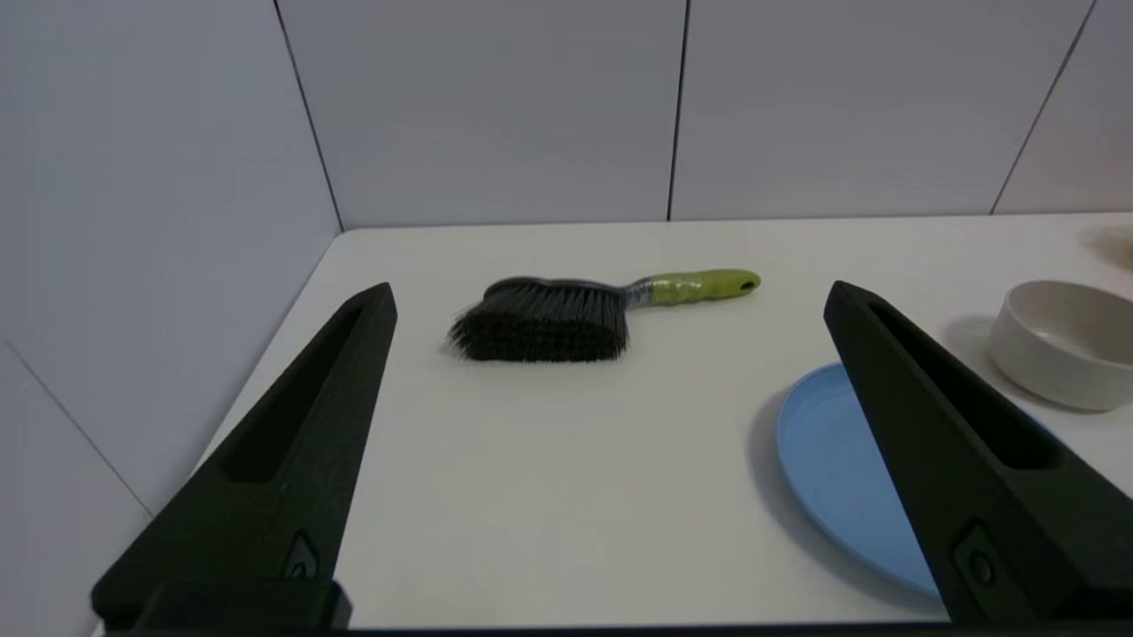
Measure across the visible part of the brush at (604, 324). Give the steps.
True span ≈ 7.0 cm
Endpoints: (603, 284), (606, 359)
Span in pixels = √((606 - 603)² + (359 - 284)²) = 75 px
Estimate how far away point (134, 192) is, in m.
0.361
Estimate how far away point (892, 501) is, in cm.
38.0
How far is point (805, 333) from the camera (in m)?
0.530
